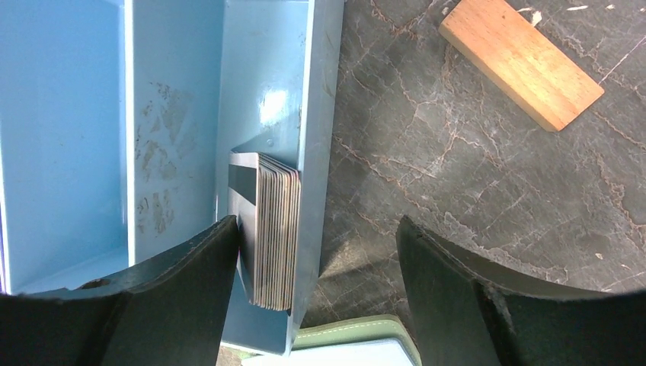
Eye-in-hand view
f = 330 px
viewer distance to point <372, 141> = 18.4cm
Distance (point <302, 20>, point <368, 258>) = 13.9cm
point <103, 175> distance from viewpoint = 19.8cm
